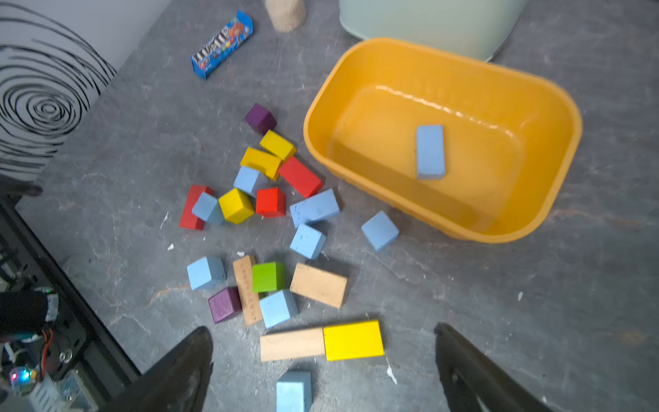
Q1. Going from the outlying cube seen at (293, 390) to the wood brick seen at (291, 343), what are the camera-frame left/right, up/down and forward/back distances? (in cm)
A1. left 0.5 centimetres; up 2.9 centimetres; forward 2.6 centimetres

Q2. i want the tub seen at (374, 106) where the wood brick seen at (291, 343) is. how far left/right, up/down and forward/back in camera terms? (in cm)
A2. left 10.7 centimetres; down 27.1 centimetres; back 6.4 centimetres

